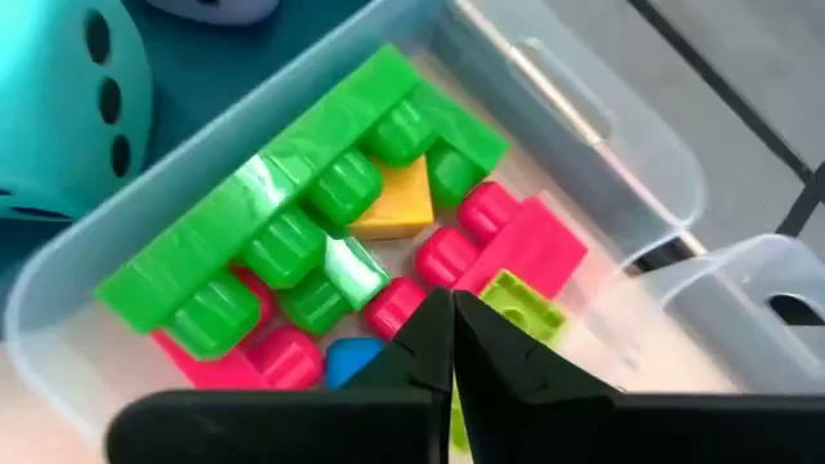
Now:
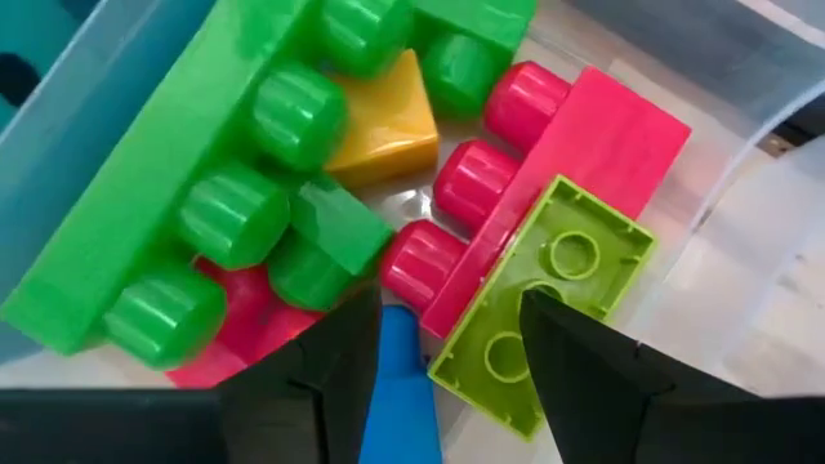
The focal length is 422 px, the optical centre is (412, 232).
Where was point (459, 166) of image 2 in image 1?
[439, 245]
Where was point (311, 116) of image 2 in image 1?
[364, 191]
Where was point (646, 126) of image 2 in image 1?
[563, 244]
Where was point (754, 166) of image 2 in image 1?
[619, 281]
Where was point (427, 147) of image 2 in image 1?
[420, 225]
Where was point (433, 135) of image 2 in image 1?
[430, 219]
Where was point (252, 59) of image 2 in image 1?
[332, 147]
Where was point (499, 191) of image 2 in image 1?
[463, 269]
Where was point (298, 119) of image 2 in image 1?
[354, 191]
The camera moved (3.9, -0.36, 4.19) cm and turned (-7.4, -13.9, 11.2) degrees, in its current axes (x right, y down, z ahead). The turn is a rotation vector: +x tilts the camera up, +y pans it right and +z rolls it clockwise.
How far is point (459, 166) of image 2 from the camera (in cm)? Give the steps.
In image 1: (439, 245)
Lens distortion: small
Corrected for the turn = (439, 245) rotated by (7.4, 13.9, -11.2) degrees = (542, 174)
Disparity in x = 542 - 459 = 83 px
Pixels from centre = 542 - 412 = 130 px
Depth = (focal length · move right - pixels from centre · move ahead) / disparity = (422 · 3.9 - 130 · 4.19) / 83 = (1645.8 - 544.7) / 83 = 1101.1 / 83 = 13.3 cm
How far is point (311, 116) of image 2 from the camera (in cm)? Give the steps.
In image 1: (364, 191)
Lens distortion: small
Corrected for the turn = (364, 191) rotated by (7.4, 13.9, -11.2) degrees = (454, 135)
Disparity in x = 454 - 311 = 143 px
Pixels from centre = 454 - 412 = 42 px
Depth = (focal length · move right - pixels from centre · move ahead) / disparity = (422 · 3.9 - 42 · 4.19) / 143 = (1645.8 - 175.98) / 143 = 1469.82 / 143 = 10.3 cm
